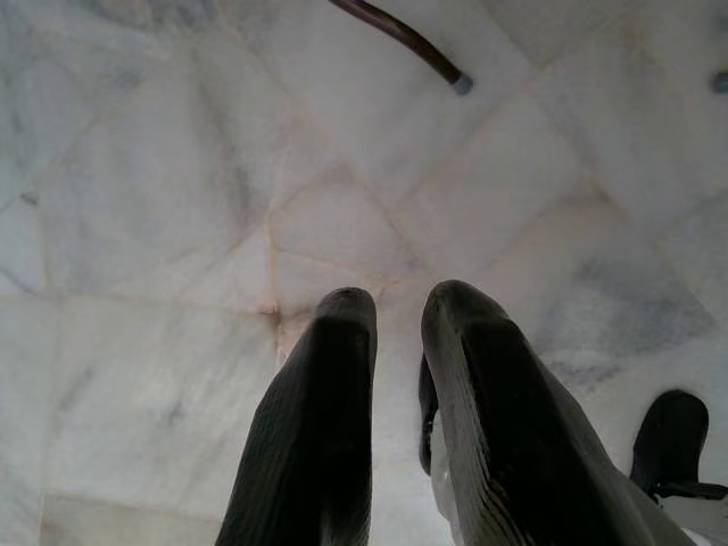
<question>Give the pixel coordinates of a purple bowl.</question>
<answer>not found</answer>
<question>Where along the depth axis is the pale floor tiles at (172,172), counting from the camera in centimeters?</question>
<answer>roughly 73.6 centimetres</answer>
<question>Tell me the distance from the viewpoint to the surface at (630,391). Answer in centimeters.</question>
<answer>roughly 62.2 centimetres</answer>
